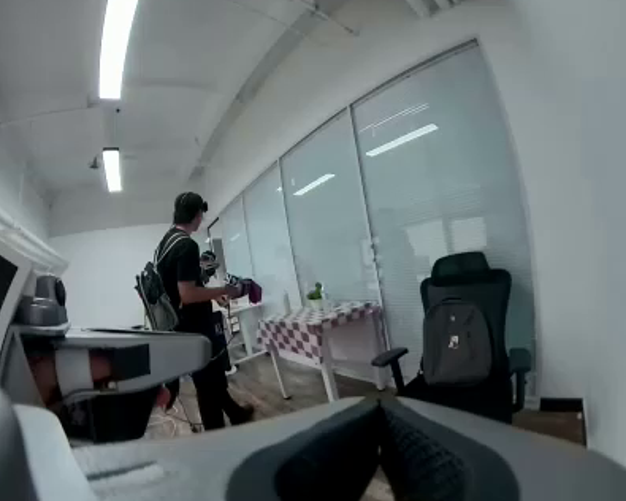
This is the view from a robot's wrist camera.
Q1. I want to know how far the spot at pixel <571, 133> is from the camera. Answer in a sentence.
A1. In this image, the depth of the spot at pixel <571, 133> is roughly 71.4 cm.

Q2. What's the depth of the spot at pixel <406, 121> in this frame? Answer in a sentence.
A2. The spot at pixel <406, 121> appears at a camera distance of 152.9 cm.

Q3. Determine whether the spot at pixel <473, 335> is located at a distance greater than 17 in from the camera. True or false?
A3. true

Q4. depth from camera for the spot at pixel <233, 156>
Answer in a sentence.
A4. The spot at pixel <233, 156> is at a depth of 381.2 cm.

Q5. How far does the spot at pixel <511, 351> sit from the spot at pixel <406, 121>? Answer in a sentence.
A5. The distance separating the spot at pixel <406, 121> and the spot at pixel <511, 351> is roughly 159.0 cm.

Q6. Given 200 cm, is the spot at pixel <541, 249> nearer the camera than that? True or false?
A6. true

